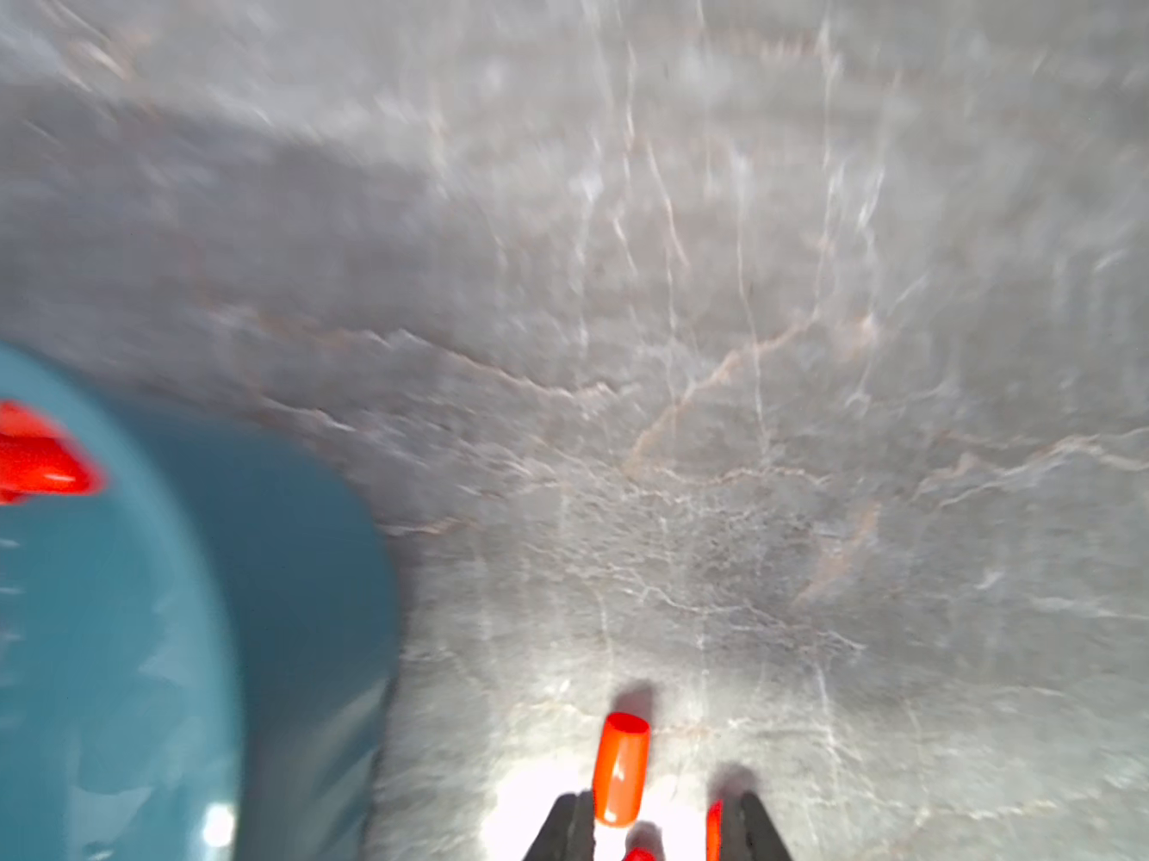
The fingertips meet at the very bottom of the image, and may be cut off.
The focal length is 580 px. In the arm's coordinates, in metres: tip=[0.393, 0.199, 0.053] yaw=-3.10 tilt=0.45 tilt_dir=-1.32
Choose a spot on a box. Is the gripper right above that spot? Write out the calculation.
Box: at (304, 626)
Going straight down, the gripper lands at: (669, 729)
Gap right in the image ≈ -0.057 m
Gap up in the image ≈ 0.031 m
Image right, in the arm's axes = (cos(yaw), sin(yaw)) = (cos(-3.10), sin(-3.10)) = (-0.999, -0.042)
Image up, in the arm's axes = (-sin(yaw), cos(yaw)) = (0.042, -0.999)
Move = gap right · image right + gap up · image up = -0.057 · (-0.999, -0.042) + 0.031 · (0.042, -0.999) = (0.058, -0.029) m
Target = tip + move = (0.393, 0.199) + (0.058, -0.029) = (0.451, 0.170) m
Length of the move = √(0.058² + (-0.029)²) = 0.065 m
Lined up (within 0.02 m)? 0.065 ≥ 0.02, so no
